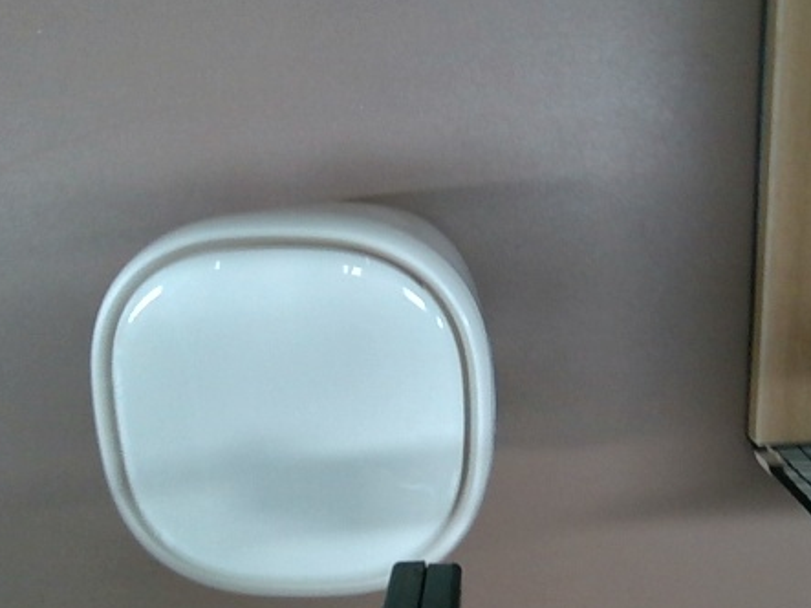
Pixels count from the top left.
The camera sees the lid at a depth of 23 cm.
The lid is approximately 13 cm in width.
